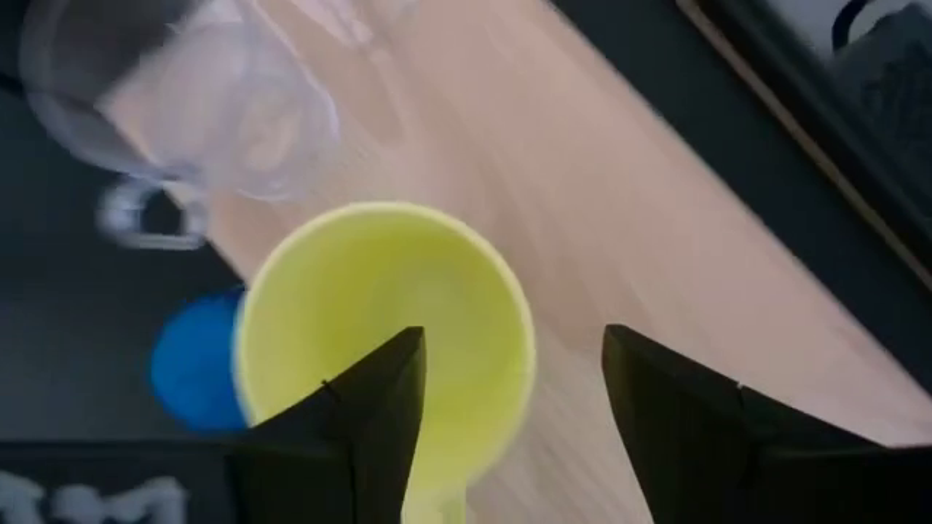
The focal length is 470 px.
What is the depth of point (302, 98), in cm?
22.7
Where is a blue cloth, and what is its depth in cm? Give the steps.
Pixel: (192, 355)
Edge pixels: (195, 301), (198, 429)
Span in the image = √((198 − 195)² + (429 − 301)²) = 128 px
Actual span ≈ 7.4 cm
Distance = focal length × actual span ÷ span in the image = 470 × 7.4 ÷ 128 = 27.2 cm
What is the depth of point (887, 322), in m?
0.24
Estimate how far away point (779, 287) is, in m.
0.21
